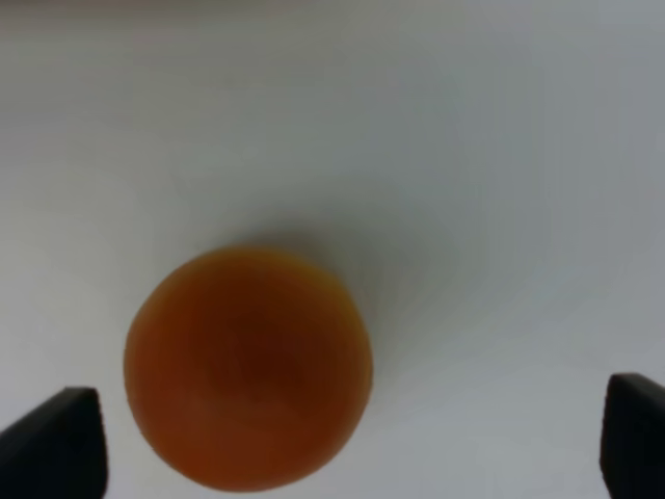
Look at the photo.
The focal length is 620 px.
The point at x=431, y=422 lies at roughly 213 millimetres from the camera.
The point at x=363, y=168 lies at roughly 202 millimetres from the camera.
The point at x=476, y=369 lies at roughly 211 millimetres from the camera.
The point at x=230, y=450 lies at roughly 157 millimetres from the camera.
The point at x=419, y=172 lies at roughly 203 millimetres from the camera.
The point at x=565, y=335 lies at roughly 211 millimetres from the camera.
